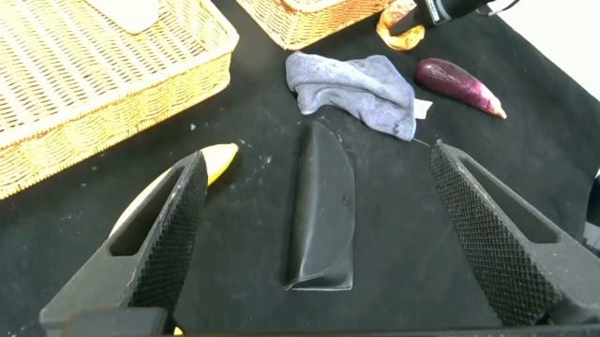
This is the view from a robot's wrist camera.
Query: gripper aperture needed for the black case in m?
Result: About 0.061 meters
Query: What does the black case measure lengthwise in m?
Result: About 0.166 meters
